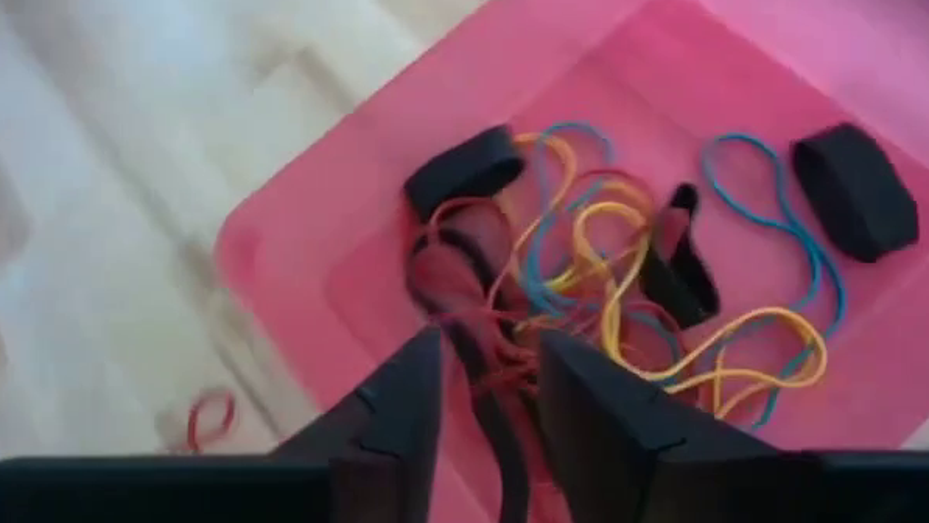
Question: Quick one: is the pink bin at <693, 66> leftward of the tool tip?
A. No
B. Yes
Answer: A. No

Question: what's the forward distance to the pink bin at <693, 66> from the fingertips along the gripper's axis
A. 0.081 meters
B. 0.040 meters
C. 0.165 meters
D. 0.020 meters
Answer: C. 0.165 meters

